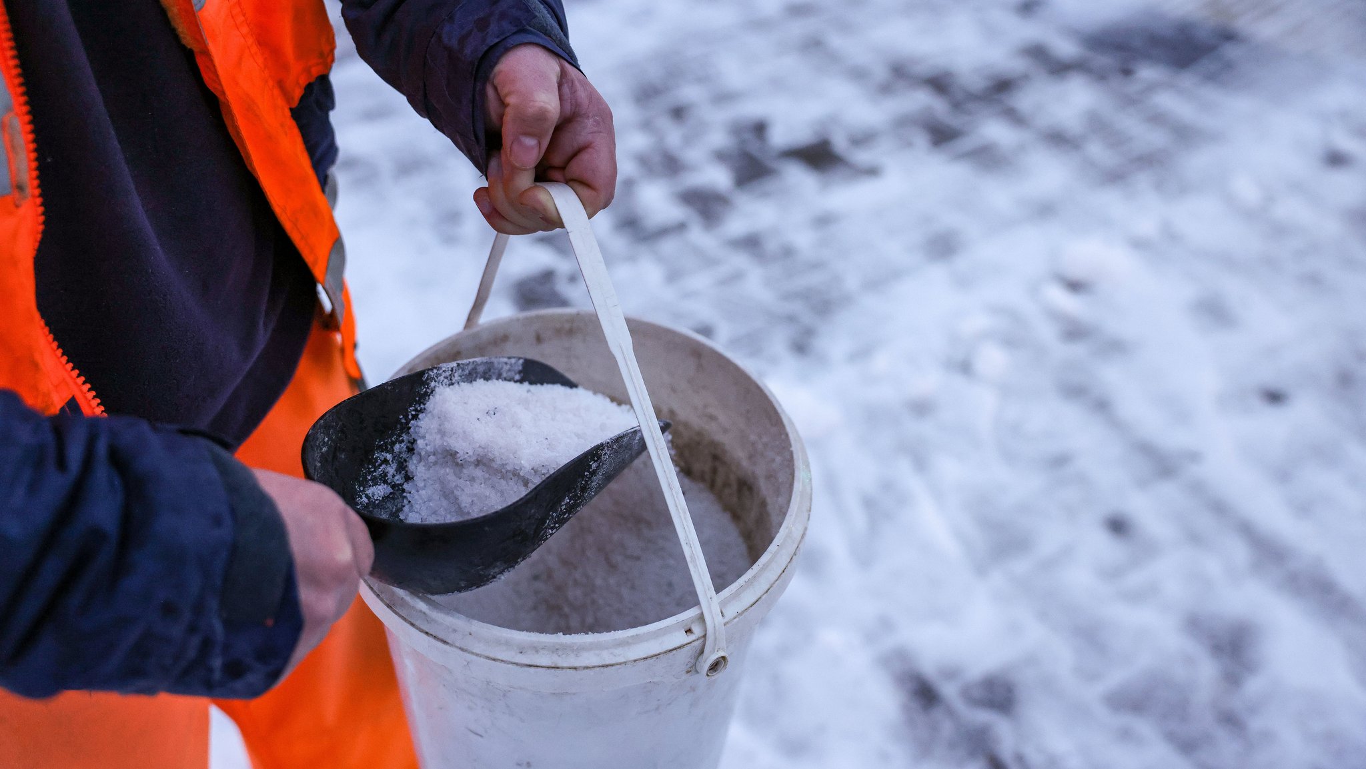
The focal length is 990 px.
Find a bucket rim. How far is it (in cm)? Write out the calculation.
Location: (611, 643)
Endpoints: (402, 639), (808, 484)
Span in the image = sqrt((808 - 402)**2 + (639 - 484)**2) = 435 px
Physical span ~ 26.8 cm
Depth = focal length * physical span / span in the image = 990 * 26.8 / 435 = 61.0 cm
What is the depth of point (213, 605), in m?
0.471
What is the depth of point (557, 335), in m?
0.863
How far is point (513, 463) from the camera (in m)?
0.681
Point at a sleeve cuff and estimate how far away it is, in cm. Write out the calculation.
Location: (254, 589)
Endpoints: (241, 463), (260, 693)
Span in the image = sqrt((260 - 241)**2 + (693 - 463)**2) = 231 px
Physical span ~ 11.2 cm
Depth = focal length * physical span / span in the image = 990 * 11.2 / 231 = 48.0 cm
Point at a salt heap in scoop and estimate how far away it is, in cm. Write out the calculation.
Location: (499, 444)
Endpoints: (406, 485), (624, 406)
Span in the image = sqrt((624 - 406)**2 + (485 - 406)**2) = 232 px
Physical span ~ 16.3 cm
Depth = focal length * physical span / span in the image = 990 * 16.3 / 232 = 69.6 cm
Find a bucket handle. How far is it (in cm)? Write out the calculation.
Location: (637, 403)
Endpoints: (543, 186), (727, 661)
Span in the image = sqrt((727 - 543)**2 + (661 - 186)**2) = 509 px
Physical span ~ 30.7 cm
Depth = focal length * physical span / span in the image = 990 * 30.7 / 509 = 59.7 cm
